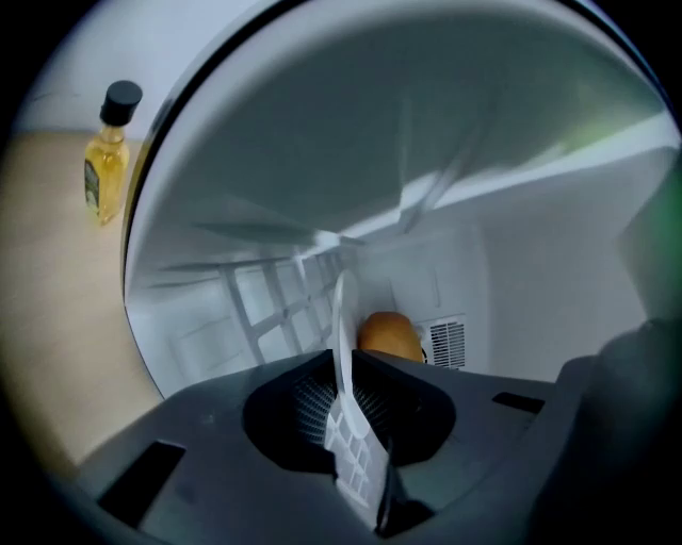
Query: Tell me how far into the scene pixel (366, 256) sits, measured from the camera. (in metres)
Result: 0.204m
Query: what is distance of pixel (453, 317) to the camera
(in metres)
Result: 0.183m
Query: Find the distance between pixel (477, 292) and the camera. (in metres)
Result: 0.168m
